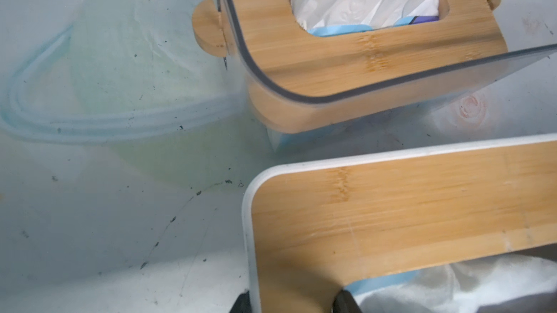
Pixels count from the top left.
The end effector points straight at the tissue box at (317, 82) after shifting 1 cm right and 7 cm up.
Depth-wise, along the approach, the tissue box at (317, 82) lies in front of the fingers by 6 cm.
